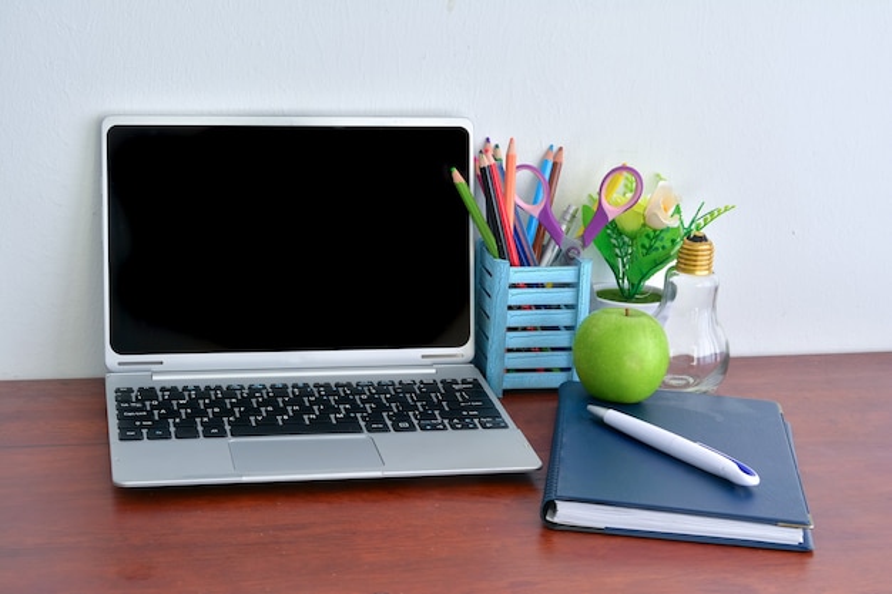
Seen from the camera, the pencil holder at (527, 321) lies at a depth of 1.3 meters.
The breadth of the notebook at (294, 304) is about 0.3 meters.
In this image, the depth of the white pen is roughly 1.1 meters.
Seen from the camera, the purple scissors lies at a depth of 1.3 meters.
